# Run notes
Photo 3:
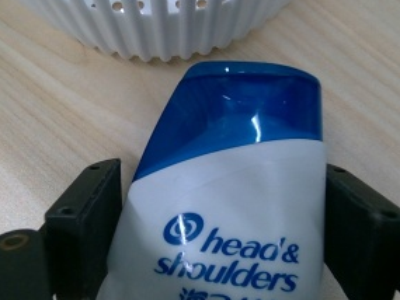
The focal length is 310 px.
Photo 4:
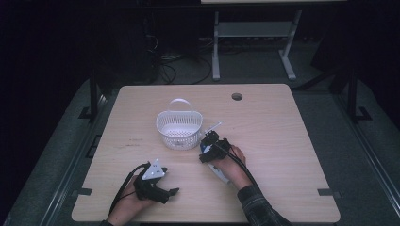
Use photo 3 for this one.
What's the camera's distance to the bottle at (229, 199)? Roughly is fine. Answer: about 3 inches
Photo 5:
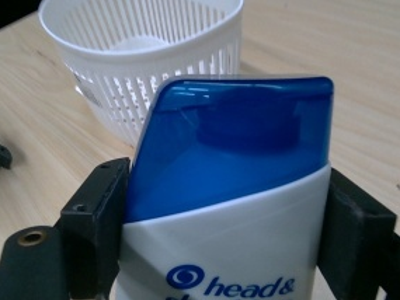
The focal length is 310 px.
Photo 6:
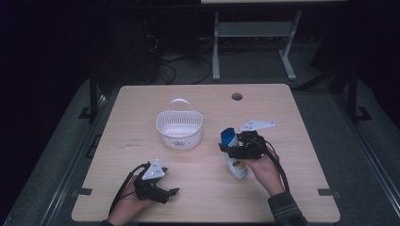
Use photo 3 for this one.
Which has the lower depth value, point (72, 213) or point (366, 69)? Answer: point (72, 213)
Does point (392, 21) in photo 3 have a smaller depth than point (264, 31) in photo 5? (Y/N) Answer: Y
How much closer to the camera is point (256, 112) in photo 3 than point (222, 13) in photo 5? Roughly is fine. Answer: 6 inches
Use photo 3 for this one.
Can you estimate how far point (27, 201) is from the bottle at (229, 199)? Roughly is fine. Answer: about 3 inches
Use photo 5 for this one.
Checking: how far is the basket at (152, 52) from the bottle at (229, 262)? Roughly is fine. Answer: about 5 inches
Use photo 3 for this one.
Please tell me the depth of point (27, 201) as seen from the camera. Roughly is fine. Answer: about 4 inches
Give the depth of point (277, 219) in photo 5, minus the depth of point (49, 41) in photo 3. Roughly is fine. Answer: -2 inches
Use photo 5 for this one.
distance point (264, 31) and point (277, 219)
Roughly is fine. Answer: about 13 inches
